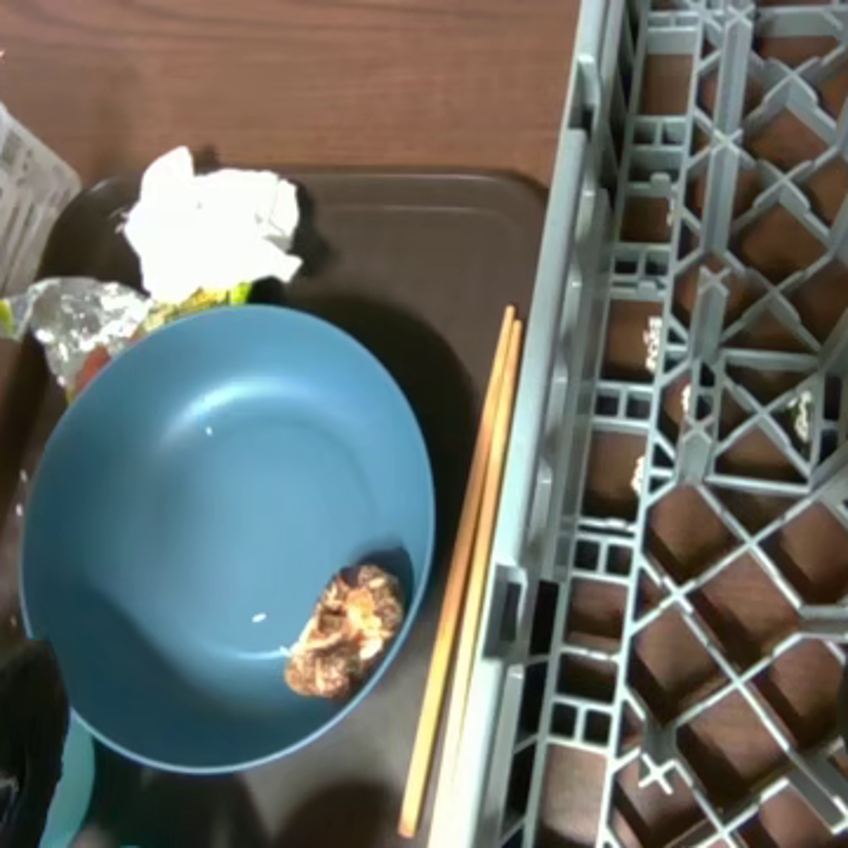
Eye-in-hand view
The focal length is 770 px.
The gripper tips — how far from the white tissue?
[a] 18.3 centimeters [b] 9.3 centimeters [c] 36.1 centimeters
c
